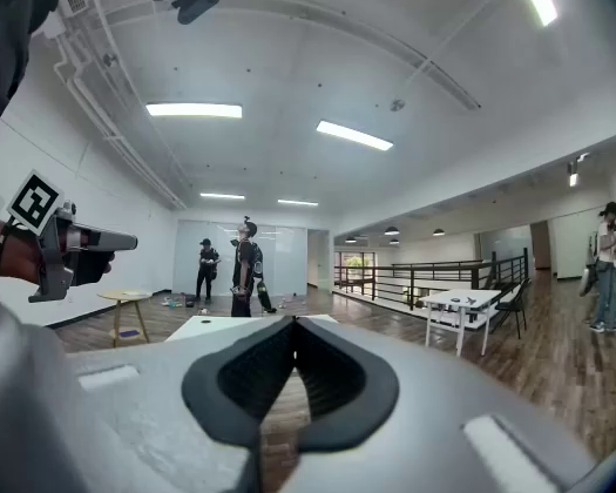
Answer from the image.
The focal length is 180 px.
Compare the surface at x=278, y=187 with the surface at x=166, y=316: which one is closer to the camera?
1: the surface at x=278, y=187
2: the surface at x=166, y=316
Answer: 2
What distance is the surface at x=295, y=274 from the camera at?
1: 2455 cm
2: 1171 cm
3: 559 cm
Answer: 3
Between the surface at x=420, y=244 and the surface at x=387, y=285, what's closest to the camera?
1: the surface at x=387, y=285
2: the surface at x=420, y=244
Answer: 1
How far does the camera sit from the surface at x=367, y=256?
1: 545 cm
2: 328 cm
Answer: 1
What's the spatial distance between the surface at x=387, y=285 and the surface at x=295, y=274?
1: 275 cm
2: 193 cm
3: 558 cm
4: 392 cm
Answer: 1
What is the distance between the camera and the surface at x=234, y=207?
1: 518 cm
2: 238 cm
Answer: 1
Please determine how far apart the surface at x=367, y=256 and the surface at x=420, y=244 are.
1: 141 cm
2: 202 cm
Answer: 2
